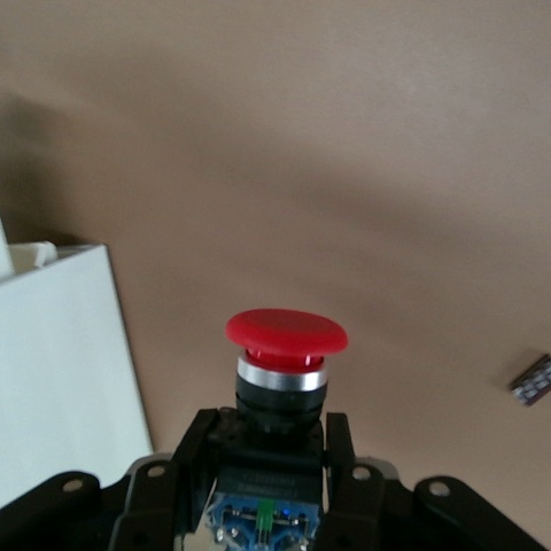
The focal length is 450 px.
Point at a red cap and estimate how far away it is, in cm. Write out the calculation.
Position in the image: (289, 341)
Edges: (226, 334), (345, 347)
Size in the image = sqrt((345 - 226)**2 + (347 - 334)**2) = 120 px
Actual size ~ 3.8 cm
Distance from the camera = focal length * actual size / size in the image = 450 * 3.8 / 120 = 14.2 cm
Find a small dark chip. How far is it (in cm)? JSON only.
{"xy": [544, 375], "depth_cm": 50.2}
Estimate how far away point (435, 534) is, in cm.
10.1
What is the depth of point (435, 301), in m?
0.524
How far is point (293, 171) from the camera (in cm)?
50.8
